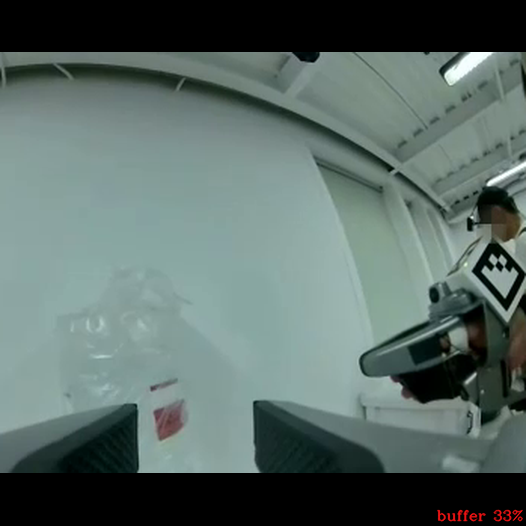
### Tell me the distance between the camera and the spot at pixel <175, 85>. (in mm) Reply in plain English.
The range from the camera to the spot at pixel <175, 85> is 1121 millimetres.

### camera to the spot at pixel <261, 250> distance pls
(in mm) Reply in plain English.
The camera's distance to the spot at pixel <261, 250> comes out to 1033 millimetres.

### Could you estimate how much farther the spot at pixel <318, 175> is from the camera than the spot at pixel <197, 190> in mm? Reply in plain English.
The distance from the camera to the spot at pixel <318, 175> minus the distance to the spot at pixel <197, 190> comes out to 621 millimetres.

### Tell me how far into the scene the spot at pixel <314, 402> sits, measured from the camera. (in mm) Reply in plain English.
The camera's distance to the spot at pixel <314, 402> comes out to 942 millimetres.

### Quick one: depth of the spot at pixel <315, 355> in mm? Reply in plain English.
The spot at pixel <315, 355> is at a depth of 1026 millimetres.

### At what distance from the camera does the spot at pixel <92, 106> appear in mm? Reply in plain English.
In camera coordinates, the spot at pixel <92, 106> has a depth of 775 millimetres.

